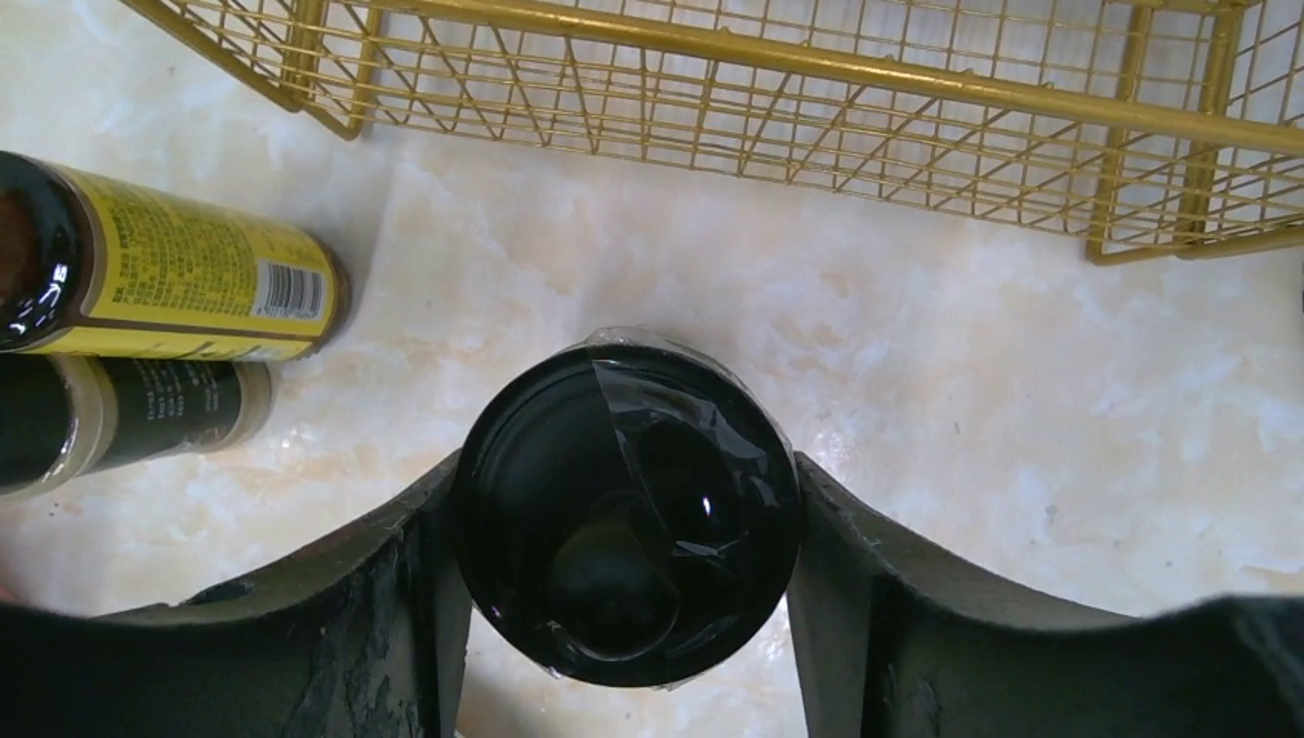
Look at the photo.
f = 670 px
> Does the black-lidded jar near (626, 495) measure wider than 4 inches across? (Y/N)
N
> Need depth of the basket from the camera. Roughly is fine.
approximately 4 inches
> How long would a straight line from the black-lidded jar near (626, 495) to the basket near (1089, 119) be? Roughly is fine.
approximately 4 inches
